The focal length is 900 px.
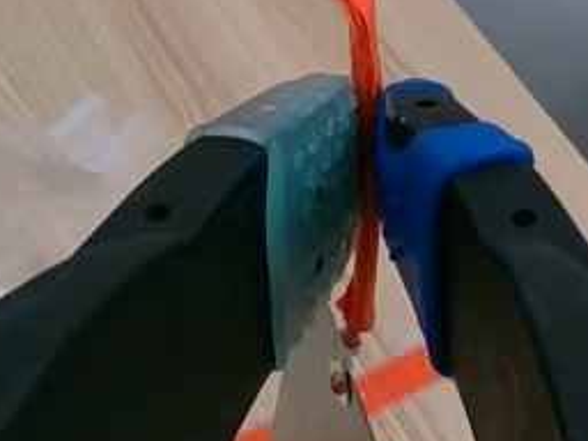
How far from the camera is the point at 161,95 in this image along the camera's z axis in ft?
1.778

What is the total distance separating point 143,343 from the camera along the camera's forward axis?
0.084m

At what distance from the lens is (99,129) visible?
0.417m

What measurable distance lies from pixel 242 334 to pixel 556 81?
3.345 ft

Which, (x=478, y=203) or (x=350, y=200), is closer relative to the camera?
(x=478, y=203)

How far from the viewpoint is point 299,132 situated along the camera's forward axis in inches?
4.35

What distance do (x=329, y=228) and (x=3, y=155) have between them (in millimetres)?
314

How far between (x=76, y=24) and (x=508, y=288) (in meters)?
0.518

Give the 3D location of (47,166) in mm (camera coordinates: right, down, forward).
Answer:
(-108, -25, 425)

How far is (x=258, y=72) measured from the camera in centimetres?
56.9

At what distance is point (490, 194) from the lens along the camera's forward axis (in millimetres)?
94

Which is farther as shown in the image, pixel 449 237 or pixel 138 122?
pixel 138 122

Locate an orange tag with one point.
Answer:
[359, 19]

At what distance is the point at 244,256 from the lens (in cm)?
10.0

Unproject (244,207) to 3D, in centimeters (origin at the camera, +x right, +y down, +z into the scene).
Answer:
(-0.5, -0.2, 9.8)

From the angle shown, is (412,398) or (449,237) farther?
(412,398)

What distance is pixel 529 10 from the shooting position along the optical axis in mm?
983
